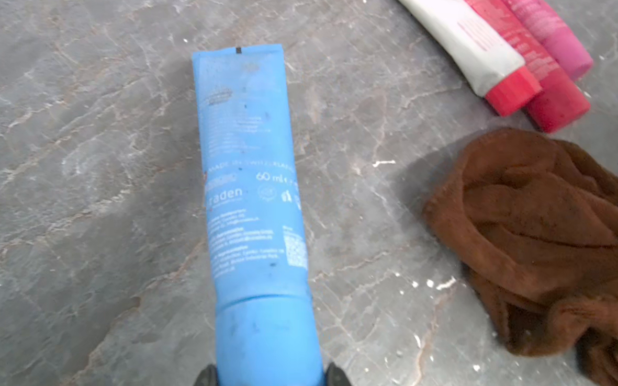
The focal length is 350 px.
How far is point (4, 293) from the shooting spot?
143 mm

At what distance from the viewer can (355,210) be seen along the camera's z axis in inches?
8.25

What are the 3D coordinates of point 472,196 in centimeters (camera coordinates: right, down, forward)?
(9.9, 0.2, 23.0)

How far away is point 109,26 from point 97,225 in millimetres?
116

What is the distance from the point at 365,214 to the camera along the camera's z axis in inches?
8.28

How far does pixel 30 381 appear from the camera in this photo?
137 millimetres

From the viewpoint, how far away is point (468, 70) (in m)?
0.256

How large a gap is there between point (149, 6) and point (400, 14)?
181 mm

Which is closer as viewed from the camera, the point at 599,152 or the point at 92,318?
the point at 92,318

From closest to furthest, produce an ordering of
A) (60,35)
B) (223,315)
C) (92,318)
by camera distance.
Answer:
1. (223,315)
2. (92,318)
3. (60,35)

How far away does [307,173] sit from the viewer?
0.208 m

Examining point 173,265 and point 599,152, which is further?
point 599,152

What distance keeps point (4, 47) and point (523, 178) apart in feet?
1.033

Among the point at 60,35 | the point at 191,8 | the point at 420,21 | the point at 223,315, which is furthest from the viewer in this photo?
the point at 420,21

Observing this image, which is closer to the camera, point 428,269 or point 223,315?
point 223,315

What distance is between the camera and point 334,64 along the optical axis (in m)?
0.239

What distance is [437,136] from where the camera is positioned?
0.245 meters

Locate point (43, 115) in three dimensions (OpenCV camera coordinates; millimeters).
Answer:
(-141, -38, 171)

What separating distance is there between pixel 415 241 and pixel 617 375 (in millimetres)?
123

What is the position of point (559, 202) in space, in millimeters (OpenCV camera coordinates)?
(141, 5, 220)

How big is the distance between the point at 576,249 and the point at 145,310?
237mm

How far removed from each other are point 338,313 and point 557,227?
13.7cm

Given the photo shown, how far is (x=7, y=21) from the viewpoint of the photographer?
180 millimetres
